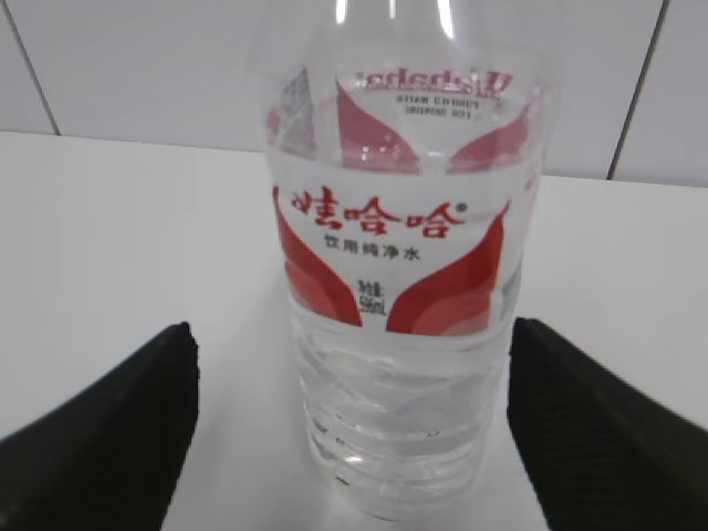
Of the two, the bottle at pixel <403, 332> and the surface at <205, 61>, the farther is the surface at <205, 61>.
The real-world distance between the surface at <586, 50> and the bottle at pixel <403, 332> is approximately 0.248 metres.
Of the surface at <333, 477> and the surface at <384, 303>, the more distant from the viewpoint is the surface at <333, 477>.
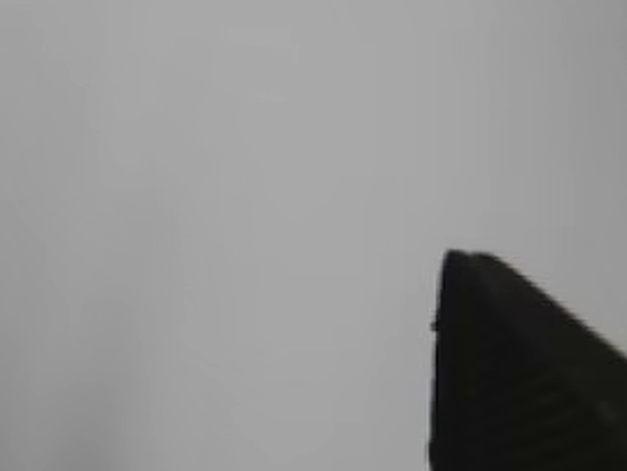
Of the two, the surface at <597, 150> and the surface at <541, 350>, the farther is the surface at <597, 150>.
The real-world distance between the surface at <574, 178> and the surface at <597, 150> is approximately 0.021 metres.
